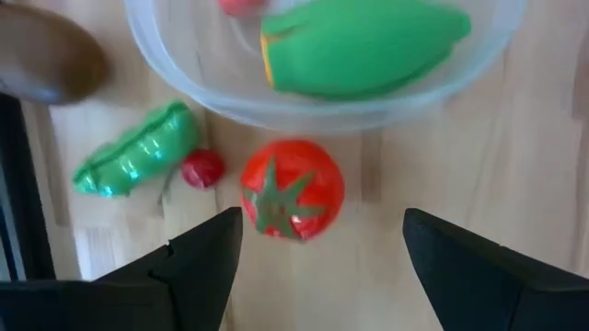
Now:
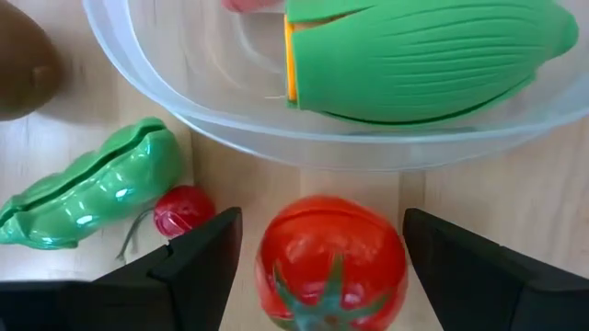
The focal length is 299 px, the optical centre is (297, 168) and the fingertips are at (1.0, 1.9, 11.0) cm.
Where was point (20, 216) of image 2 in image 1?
[91, 173]
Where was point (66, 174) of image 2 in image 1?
[119, 142]
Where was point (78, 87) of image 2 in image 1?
[120, 80]
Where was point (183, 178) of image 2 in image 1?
[201, 144]
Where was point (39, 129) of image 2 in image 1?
[92, 110]
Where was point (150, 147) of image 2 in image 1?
[176, 121]
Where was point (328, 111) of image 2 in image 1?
[295, 93]
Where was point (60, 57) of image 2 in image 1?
[106, 57]
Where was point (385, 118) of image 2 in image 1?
[335, 93]
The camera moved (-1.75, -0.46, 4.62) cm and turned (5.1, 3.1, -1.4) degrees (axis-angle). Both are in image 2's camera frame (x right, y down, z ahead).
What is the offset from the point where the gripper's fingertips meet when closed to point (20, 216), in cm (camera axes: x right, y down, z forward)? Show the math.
Match in image 1: (91, 173)
Lens distortion: small
Corrected for the turn = (91, 173) rotated by (-5.1, -3.1, 1.4) degrees = (65, 195)
Parallax in x = 65 − 20 = 45 px
Pixels from centre = 65 − 297 = -232 px
Depth = (focal length × move right − pixels from centre × move ahead) / parallax = (299 × (-1.75) − (-232) × 4.62) / 45 = (-523.25 − (-1071.84)) / 45 = 548.59 / 45 = 12.2 cm
Right of the camera = (x − centre x) × depth / focal length = (20 − 297) × 12.2 / 299 = -11.3 cm
Down from the camera = (y − centre y) × depth / focal length = (216 − 168) × 12.2 / 299 = 2.0 cm
From the fingertips = (right, down, depth) − fingertips = (-11.3, 2.0, 12.2) − (1.0, 1.9, 11.0) = (-12.3, 0.1, 1.2) cm
Would closing now pinch that exact spot? no
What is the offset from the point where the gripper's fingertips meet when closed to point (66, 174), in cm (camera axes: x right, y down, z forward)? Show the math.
Match in image 1: (119, 142)
Lens distortion: small
Corrected for the turn = (119, 142) rotated by (-5.1, -3.1, 1.4) degrees = (98, 164)
Parallax in x = 98 − 66 = 32 px
Pixels from centre = 98 − 297 = -199 px
Depth = (focal length × move right − pixels from centre × move ahead) / parallax = (299 × (-1.75) − (-199) × 4.62) / 32 = (-523.25 − (-919.38)) / 32 = 396.13 / 32 = 12.4 cm
Right of the camera = (x − centre x) × depth / focal length = (66 − 297) × 12.4 / 299 = -9.6 cm
Down from the camera = (y − centre y) × depth / focal length = (174 − 168) × 12.4 / 299 = 0.2 cm
From the fingertips = (right, down, depth) − fingertips = (-9.6, 0.2, 12.4) − (1.0, 1.9, 11.0) = (-10.6, -1.7, 1.4) cm
Would closing now pinch that exact spot? no
